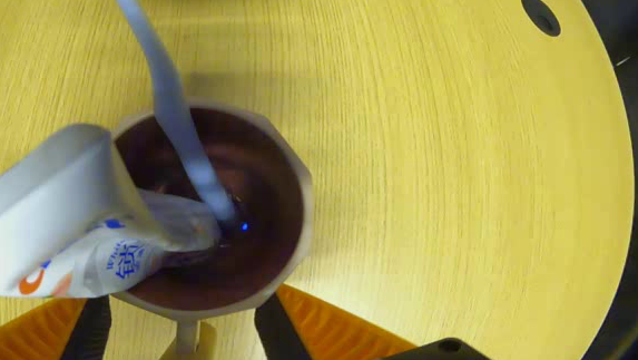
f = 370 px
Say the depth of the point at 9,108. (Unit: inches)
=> 7in.
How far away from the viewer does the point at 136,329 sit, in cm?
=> 18cm.
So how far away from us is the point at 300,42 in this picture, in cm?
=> 23cm.
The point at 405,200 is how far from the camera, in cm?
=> 23cm.
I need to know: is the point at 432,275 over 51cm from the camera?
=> No.
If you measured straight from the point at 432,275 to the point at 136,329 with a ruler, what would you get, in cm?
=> 19cm.
